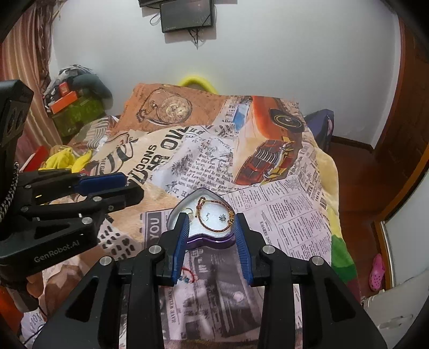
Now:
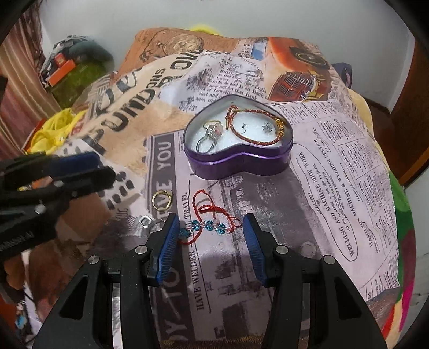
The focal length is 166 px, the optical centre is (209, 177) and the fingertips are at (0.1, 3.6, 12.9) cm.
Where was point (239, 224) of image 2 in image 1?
[197, 278]
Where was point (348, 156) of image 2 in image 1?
[287, 232]
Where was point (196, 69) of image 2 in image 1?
[179, 155]
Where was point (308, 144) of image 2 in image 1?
[254, 225]
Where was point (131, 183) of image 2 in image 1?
[133, 247]
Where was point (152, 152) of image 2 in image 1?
[146, 225]
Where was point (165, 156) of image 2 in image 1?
[155, 229]
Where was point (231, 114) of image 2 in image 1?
[200, 204]
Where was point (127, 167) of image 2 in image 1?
[129, 235]
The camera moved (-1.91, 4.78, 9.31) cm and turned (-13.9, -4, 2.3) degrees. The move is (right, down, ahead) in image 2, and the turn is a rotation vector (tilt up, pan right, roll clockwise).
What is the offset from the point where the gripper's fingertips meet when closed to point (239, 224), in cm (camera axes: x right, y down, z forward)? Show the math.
In image 1: (197, 278)
Lens distortion: large, but it has little effect on this depth
Without the rotation = (197, 278) rotated by (13.9, 4, -2.3) degrees = (212, 229)
Shift in x = 212 - 239 = -27 px
Pixels from centre = 212 - 209 = 3 px
Depth = (focal length * move right - pixels from centre * move ahead) / shift = (166 * (-1.91) - 3 * 9.31) / (-27) = (-317.06 - 27.93) / (-27) = -344.99 / (-27) = 12.8 cm
Right of the camera ~ 2.5 cm
Down from the camera ~ 3.7 cm
From the fingertips = (right, down, depth) - fingertips = (2.5, 3.7, 12.8) - (0.1, 3.6, 12.9) = (2.4, 0.1, -0.1) cm
Between the fingers? maybe
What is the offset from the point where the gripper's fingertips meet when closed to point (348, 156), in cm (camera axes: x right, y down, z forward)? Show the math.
In image 1: (287, 232)
Lens distortion: too large to triangulate
Depth ~ 13.8 cm
Right of the camera ~ 16.0 cm
Down from the camera ~ -2.5 cm
From the fingertips = (right, down, depth) - fingertips = (16.0, -2.5, 13.8) - (0.1, 3.6, 12.9) = (15.9, -6.1, 0.9) cm
Between the fingers? no
